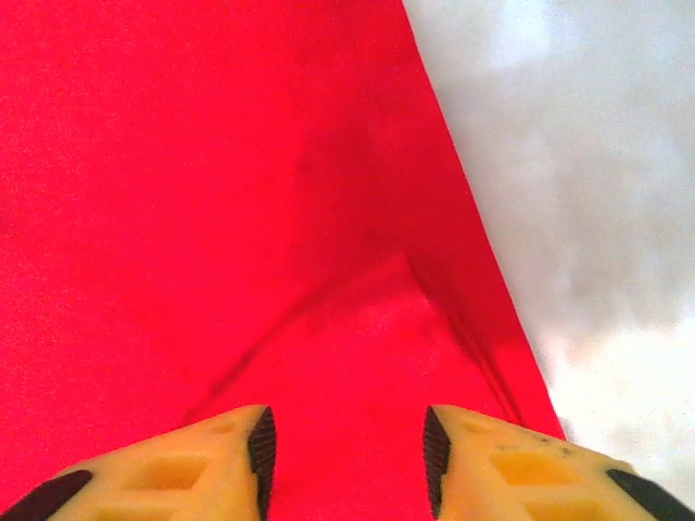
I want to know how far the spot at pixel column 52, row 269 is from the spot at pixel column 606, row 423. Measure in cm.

16.8 cm

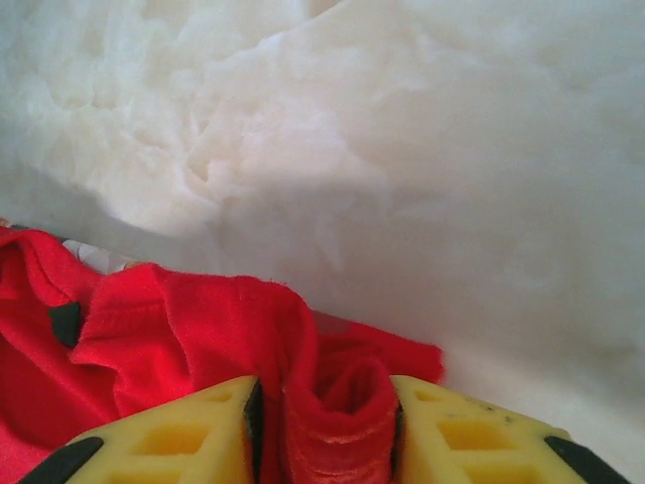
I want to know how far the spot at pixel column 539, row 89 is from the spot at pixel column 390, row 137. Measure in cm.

4.4 cm

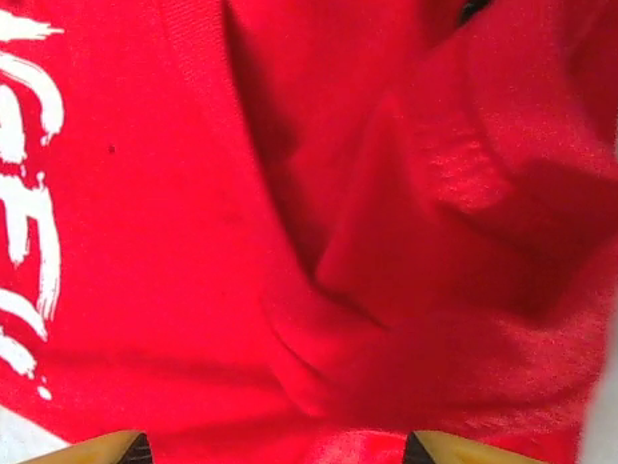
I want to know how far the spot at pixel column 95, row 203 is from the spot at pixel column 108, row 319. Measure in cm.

4.1 cm

